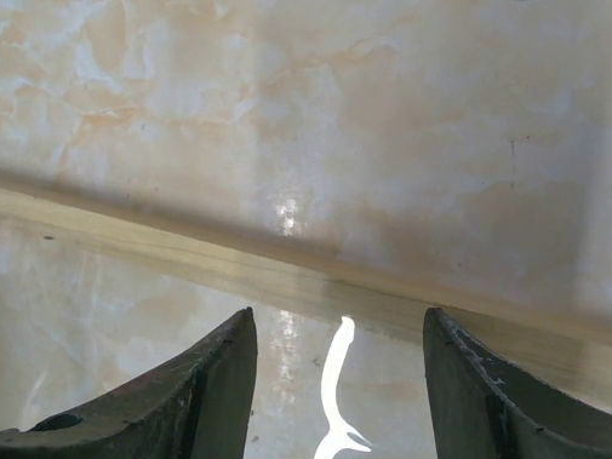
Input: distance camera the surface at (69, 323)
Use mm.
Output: 249 mm
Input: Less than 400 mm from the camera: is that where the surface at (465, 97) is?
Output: yep
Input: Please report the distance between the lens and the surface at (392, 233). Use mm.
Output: 165 mm
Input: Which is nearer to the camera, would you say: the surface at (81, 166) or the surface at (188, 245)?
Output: the surface at (188, 245)
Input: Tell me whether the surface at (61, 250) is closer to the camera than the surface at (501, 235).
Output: nope
